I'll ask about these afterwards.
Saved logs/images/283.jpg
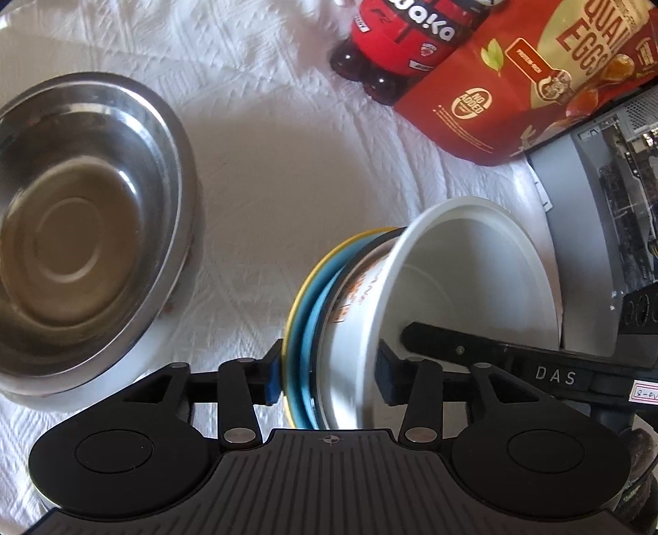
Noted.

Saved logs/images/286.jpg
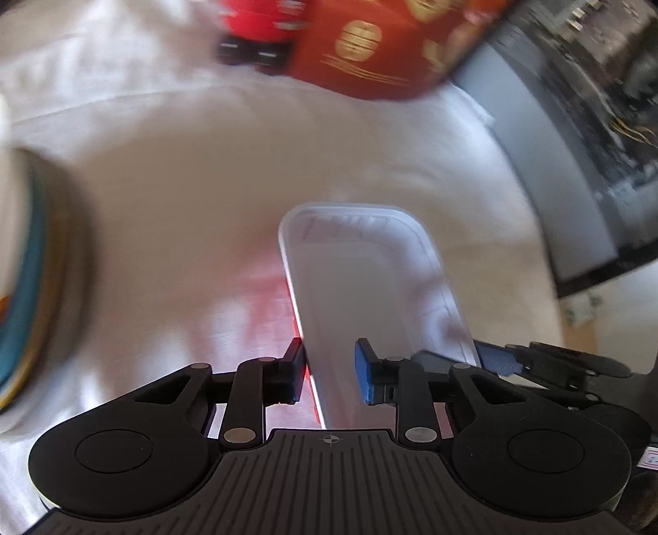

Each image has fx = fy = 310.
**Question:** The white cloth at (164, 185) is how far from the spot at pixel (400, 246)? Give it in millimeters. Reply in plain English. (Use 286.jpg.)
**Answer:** Around 167 mm.

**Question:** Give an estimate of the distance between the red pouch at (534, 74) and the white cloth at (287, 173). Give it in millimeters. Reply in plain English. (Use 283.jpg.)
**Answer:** Around 239 mm.

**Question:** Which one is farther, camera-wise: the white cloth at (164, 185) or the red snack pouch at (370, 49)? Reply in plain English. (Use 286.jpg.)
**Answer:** That's the red snack pouch.

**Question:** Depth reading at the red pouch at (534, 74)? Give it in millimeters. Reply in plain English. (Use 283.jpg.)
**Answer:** The red pouch at (534, 74) sits about 184 mm away.

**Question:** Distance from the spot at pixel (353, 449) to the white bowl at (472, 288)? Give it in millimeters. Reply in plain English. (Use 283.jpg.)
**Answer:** Close to 138 mm.

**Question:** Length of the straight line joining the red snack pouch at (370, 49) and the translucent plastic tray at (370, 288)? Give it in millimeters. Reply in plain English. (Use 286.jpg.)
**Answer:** Straight line: 245 mm.

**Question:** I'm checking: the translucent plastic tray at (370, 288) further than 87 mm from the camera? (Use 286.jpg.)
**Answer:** Yes

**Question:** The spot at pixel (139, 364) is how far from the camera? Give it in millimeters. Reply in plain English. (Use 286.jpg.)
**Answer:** The camera is 137 mm from the spot at pixel (139, 364).

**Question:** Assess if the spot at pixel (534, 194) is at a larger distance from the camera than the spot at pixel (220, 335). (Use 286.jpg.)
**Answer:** Yes

